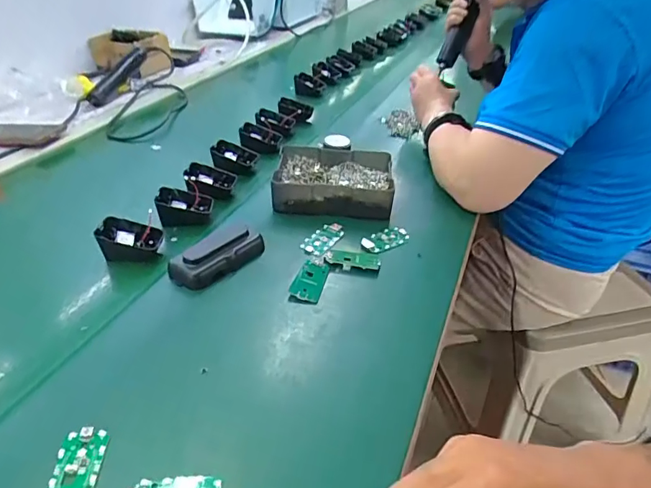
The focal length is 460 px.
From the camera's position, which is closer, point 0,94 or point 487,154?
point 487,154

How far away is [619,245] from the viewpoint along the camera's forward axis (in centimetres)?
68.7

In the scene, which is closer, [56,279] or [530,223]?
[530,223]

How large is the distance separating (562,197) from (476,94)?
0.393 metres

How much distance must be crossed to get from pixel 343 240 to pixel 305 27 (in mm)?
1881

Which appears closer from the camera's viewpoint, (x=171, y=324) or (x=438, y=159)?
(x=171, y=324)

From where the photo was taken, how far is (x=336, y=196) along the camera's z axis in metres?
0.602

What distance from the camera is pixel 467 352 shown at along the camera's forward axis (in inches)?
49.49

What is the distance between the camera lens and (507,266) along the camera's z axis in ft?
2.471

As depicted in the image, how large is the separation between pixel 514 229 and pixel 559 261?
0.083m

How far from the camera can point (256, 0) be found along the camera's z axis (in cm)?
175.0

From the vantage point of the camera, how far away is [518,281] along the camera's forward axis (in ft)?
2.449

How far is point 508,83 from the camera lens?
59.9cm

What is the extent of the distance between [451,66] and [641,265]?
71.3cm

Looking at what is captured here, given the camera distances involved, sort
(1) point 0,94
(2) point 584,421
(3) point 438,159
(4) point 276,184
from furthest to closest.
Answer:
1. (2) point 584,421
2. (1) point 0,94
3. (3) point 438,159
4. (4) point 276,184

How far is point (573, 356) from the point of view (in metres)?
0.809

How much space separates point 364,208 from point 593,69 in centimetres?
31.9

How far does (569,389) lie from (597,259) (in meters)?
0.665

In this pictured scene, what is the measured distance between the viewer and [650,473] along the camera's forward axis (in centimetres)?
23.3

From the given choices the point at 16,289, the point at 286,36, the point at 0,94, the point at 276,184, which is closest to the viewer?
the point at 276,184

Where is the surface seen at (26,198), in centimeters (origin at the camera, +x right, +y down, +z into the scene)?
(-52.0, -7.9, 80.3)

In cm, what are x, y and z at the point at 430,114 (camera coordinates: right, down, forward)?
(17.9, -22.2, 79.0)

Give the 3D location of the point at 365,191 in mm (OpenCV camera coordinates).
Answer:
(52, -68, 599)
